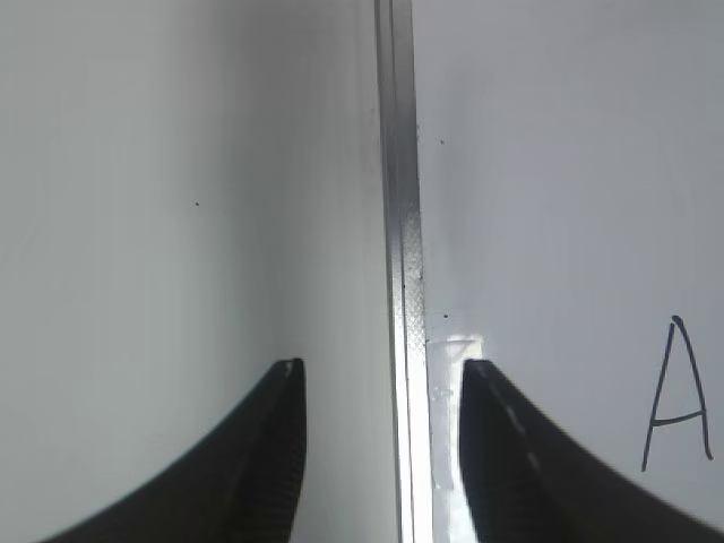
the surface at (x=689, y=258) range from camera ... 28 cm
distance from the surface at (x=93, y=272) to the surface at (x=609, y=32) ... 29 cm
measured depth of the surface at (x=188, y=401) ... 30 cm
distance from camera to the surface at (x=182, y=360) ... 29 cm
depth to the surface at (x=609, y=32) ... 28 cm
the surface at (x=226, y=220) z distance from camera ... 29 cm
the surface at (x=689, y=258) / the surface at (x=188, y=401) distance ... 27 cm
